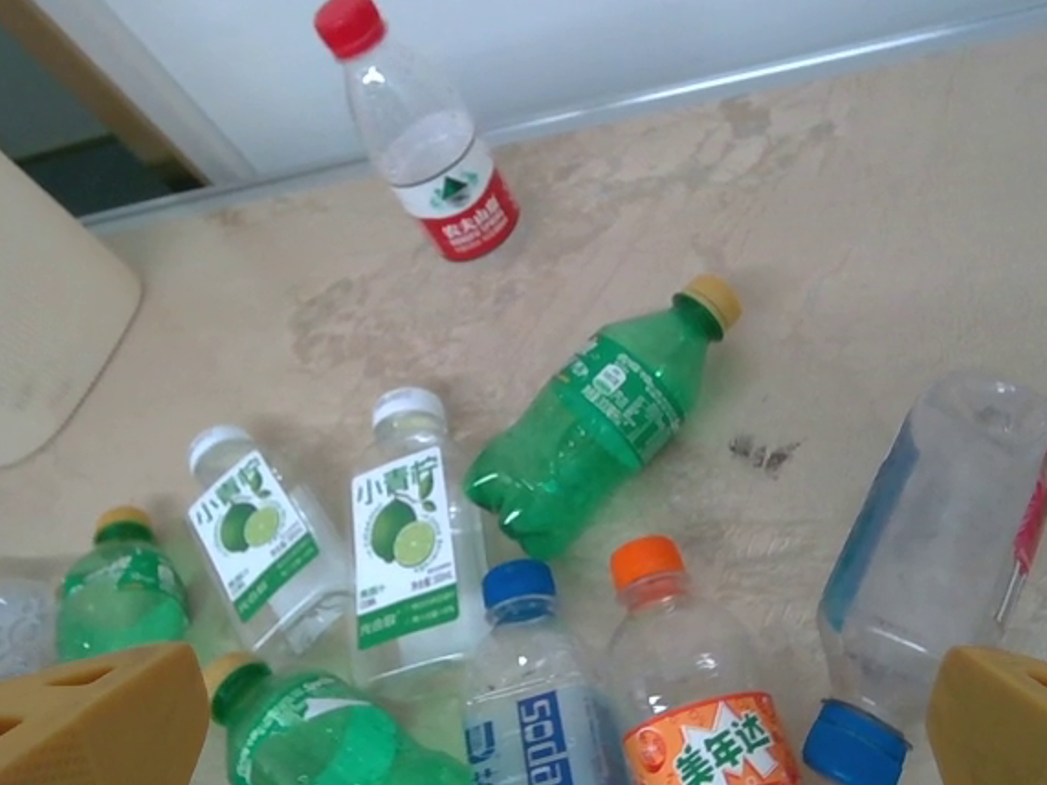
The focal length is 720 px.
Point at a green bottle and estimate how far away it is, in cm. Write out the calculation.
Position in the image: (624, 395)
Opposite edges: (500, 524), (728, 286)
Apparent span = √((728 - 500)² + (524 - 286)²) = 330 px
Physical span ≈ 15.8 cm
Depth = focal length × physical span / apparent span = 720 × 15.8 / 330 = 34.5 cm
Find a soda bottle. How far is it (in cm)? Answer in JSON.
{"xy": [928, 574], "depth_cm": 24.5}
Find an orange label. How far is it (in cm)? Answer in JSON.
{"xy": [714, 763], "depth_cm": 23.4}
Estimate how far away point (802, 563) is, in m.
0.315
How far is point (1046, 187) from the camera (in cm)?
36.1
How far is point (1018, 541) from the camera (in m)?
0.246
